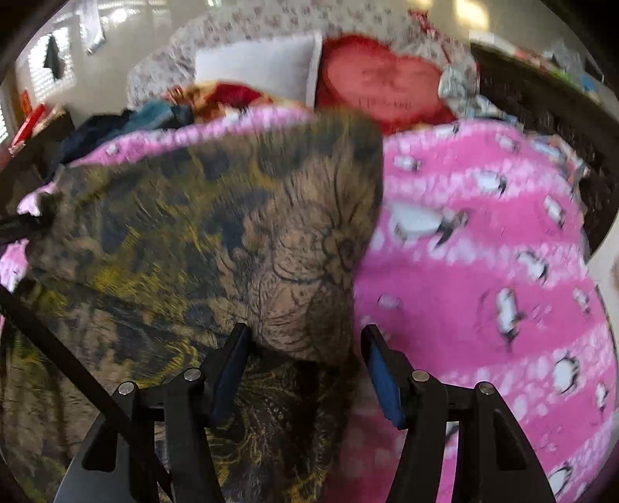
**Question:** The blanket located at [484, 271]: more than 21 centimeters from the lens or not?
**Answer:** Nope

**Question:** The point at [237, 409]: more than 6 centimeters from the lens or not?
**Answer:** Yep

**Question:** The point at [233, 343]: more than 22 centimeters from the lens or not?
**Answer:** Nope

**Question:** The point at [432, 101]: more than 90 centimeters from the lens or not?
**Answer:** Nope

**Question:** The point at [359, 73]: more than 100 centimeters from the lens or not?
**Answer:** Nope

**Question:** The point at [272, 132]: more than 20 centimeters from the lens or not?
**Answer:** Nope

